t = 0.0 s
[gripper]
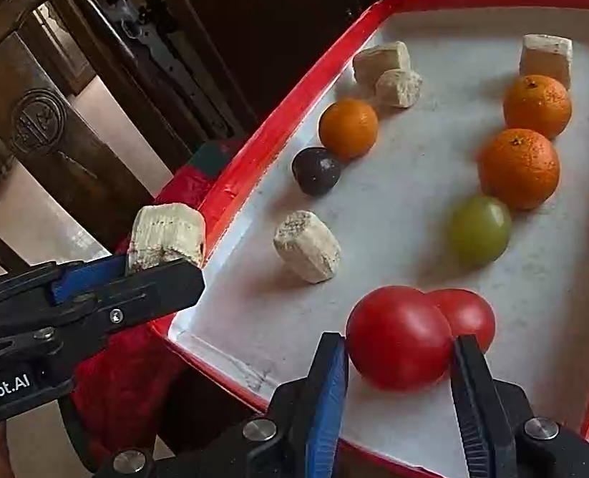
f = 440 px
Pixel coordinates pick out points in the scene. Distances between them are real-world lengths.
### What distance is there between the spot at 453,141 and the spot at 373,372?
6.0 inches

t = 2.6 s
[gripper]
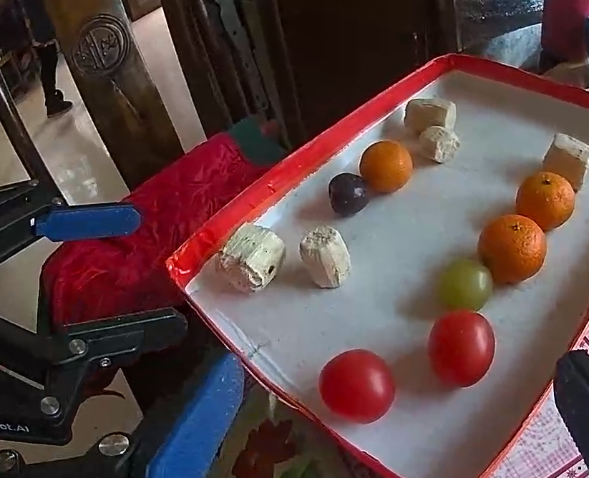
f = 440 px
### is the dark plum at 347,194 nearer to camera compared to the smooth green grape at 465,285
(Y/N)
N

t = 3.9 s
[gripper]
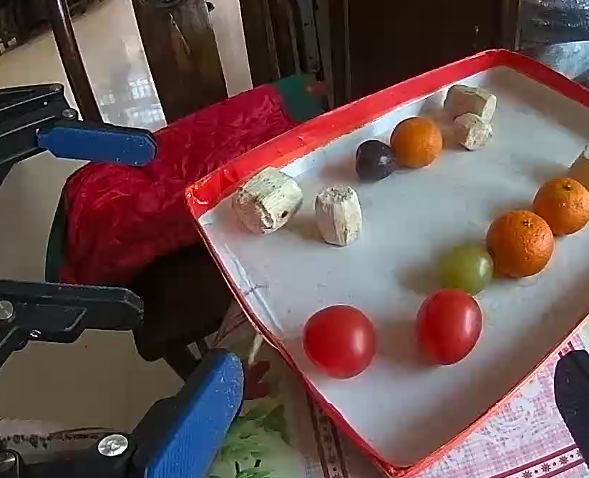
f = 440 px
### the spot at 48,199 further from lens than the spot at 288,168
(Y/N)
Y

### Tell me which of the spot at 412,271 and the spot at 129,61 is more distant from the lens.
The spot at 129,61

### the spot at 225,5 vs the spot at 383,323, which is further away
The spot at 225,5

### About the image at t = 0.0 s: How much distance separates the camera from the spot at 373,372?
4.4 inches

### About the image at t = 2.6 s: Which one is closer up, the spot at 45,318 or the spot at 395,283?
The spot at 395,283

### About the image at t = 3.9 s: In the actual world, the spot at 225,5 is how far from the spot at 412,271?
115.3 inches

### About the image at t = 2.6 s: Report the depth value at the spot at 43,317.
22.4 inches

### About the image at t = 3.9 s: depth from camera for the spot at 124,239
21.7 inches

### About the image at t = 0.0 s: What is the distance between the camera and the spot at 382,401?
6.1 inches

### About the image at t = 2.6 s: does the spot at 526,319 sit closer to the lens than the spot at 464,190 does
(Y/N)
Y

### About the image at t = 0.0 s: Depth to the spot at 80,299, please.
5.5 inches

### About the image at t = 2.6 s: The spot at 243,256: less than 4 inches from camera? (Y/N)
N

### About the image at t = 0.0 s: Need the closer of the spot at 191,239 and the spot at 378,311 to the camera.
The spot at 378,311

